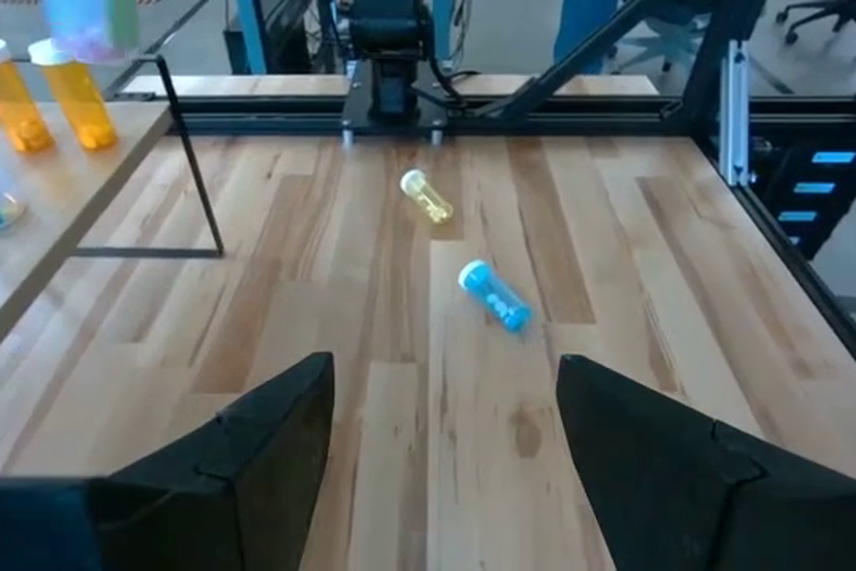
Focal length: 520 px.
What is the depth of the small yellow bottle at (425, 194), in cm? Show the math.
Actual span ≈ 6.6 cm
Edges: (405, 174), (449, 218)
Span in pixels = √((449 - 405)² + (218 - 174)²) = 62 px
Distance from the camera = focal length · actual span / span in pixels = 520 · 6.6 / 62 = 55.4 cm
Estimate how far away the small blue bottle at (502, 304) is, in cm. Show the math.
Actual span ≈ 6.7 cm
Edges: (465, 266), (523, 325)
Span in pixels = √((523 - 465)² + (325 - 266)²) = 83 px
Distance from the camera = focal length · actual span / span in pixels = 520 · 6.7 / 83 = 42.0 cm
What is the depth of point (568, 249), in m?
0.476
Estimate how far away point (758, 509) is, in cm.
5.5
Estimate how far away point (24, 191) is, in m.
0.295
